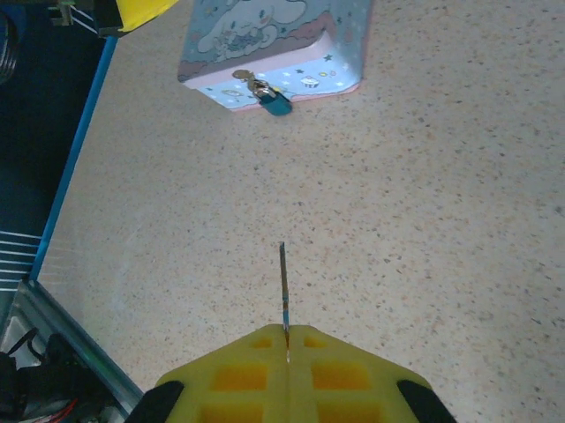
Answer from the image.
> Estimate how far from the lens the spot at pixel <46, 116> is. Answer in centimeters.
65.9 cm
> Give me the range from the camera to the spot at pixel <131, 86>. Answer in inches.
22.6 in
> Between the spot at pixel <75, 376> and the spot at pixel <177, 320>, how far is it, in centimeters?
20.0 cm
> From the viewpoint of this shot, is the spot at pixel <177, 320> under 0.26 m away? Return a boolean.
False
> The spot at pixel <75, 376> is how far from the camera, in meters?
0.455 m
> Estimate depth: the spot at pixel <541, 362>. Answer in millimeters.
197 mm
